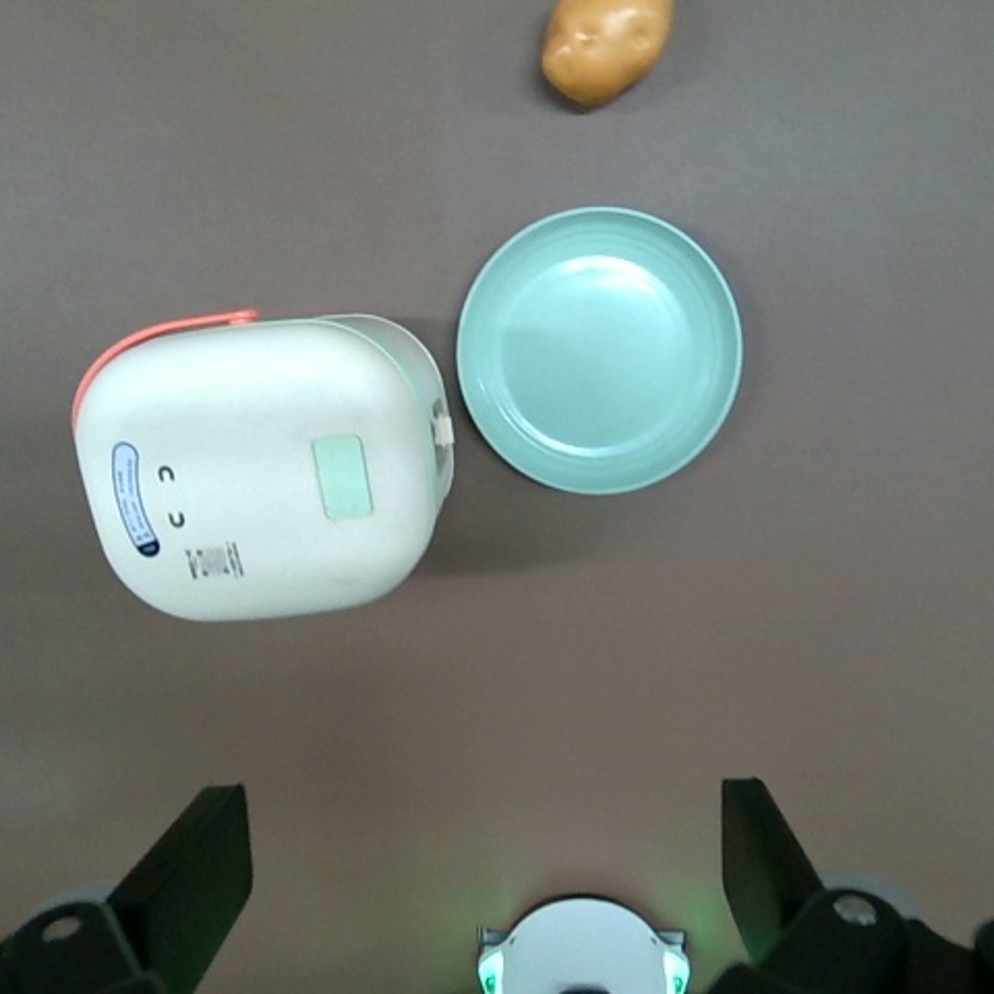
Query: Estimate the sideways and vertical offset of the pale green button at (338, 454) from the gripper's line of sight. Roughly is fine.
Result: Left by 10 cm / up by 4 cm
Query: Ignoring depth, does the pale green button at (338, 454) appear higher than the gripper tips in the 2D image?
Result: Yes
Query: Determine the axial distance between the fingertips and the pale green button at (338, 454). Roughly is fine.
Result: Around 27 cm
